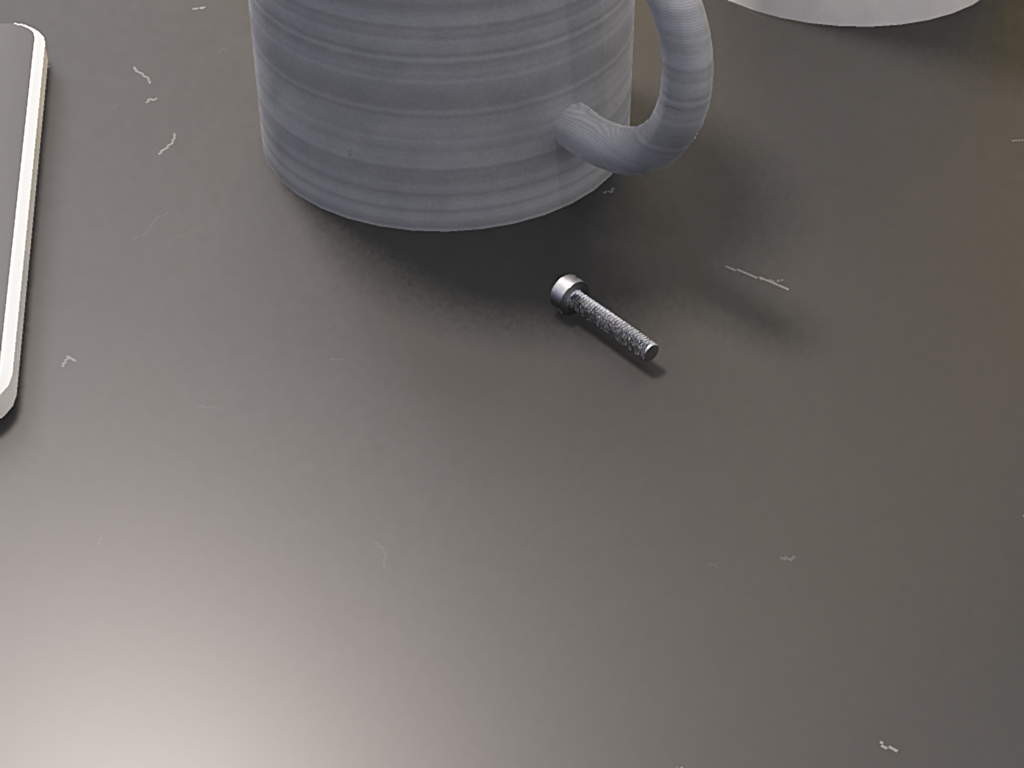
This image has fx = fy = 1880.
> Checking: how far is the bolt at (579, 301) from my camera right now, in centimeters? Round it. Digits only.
37
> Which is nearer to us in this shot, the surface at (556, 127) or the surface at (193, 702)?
surface at (193, 702)
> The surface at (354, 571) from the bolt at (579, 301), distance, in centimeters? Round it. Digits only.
8
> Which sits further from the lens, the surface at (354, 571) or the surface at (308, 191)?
surface at (308, 191)
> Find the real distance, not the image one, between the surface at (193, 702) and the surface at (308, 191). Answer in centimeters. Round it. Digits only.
14
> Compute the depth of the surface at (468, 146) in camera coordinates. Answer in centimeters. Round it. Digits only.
39
